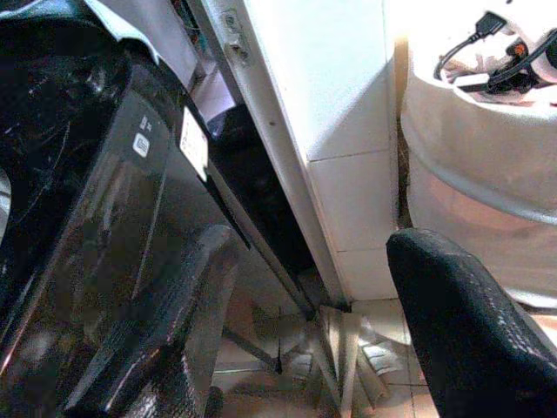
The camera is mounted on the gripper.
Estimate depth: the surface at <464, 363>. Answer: About 6 cm.
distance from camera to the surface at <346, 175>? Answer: About 56 cm.
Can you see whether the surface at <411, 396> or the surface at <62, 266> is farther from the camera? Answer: The surface at <411, 396>.
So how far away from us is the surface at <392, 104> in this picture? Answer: About 45 cm.
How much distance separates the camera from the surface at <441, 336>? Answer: About 7 cm.
